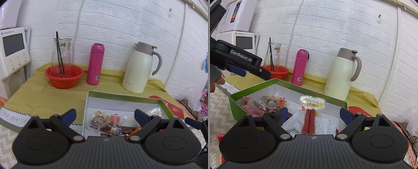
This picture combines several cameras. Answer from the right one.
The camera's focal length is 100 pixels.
Q: From where the camera stands, is pixel (386, 45) or pixel (315, 130) closer?
A: pixel (315, 130)
Q: Is pixel (265, 85) or is pixel (327, 65) the farther one from the camera?
A: pixel (327, 65)
Q: how far is pixel (265, 85) from pixel (327, 65) in real life
[m]
A: 0.371 m
Q: Using depth, how far is pixel (289, 60) from pixel (386, 45) in m?
A: 0.632 m
Q: Depth reading at pixel (289, 60) in m?
A: 0.599 m
Q: Pixel (328, 8) — depth in m?
A: 0.458 m
